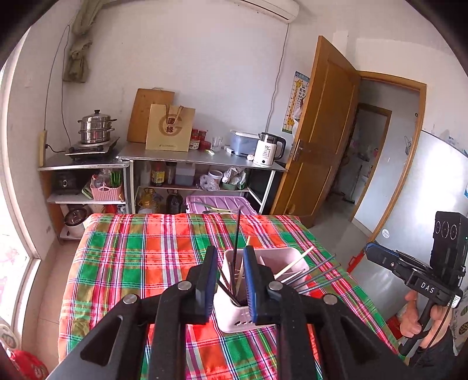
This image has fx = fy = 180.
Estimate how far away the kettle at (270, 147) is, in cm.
128.7
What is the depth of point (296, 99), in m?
1.532
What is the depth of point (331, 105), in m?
1.221
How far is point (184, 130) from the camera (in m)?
1.136
